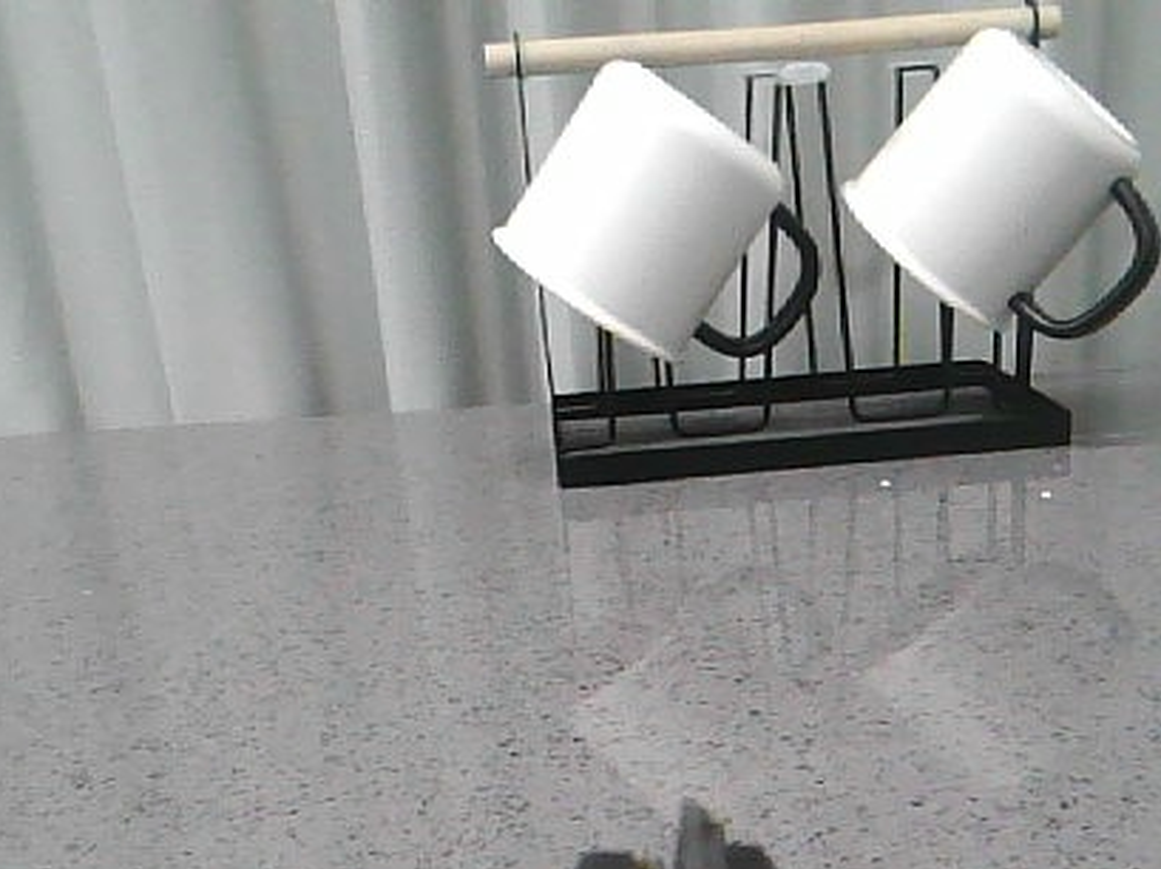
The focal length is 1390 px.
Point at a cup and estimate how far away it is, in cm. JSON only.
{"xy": [648, 200], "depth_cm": 52.5}
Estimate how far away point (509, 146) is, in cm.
73.3
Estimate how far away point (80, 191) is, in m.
0.736
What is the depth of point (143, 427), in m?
0.778
